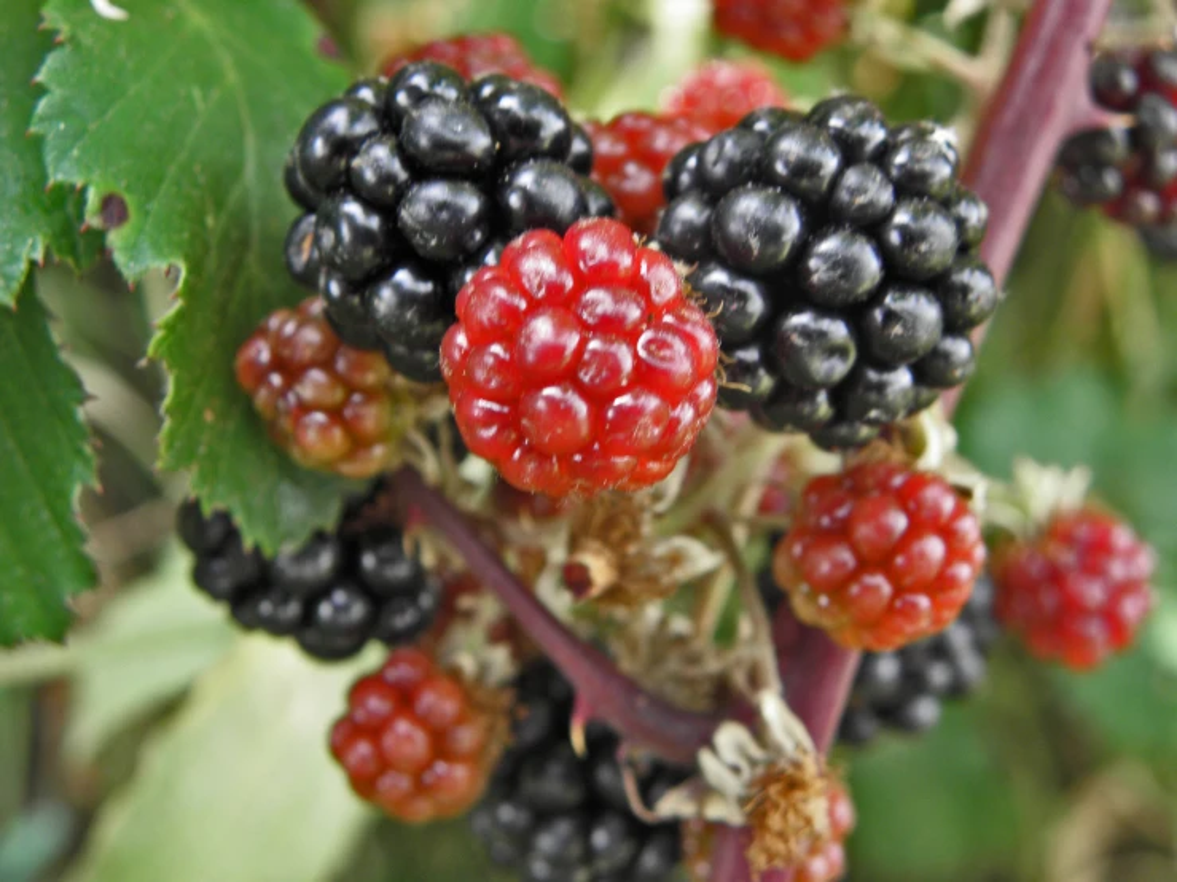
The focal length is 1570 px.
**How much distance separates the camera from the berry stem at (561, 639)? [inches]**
4.2 inches

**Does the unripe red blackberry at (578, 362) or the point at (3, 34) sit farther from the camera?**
The point at (3, 34)

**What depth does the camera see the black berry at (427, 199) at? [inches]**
3.5 inches

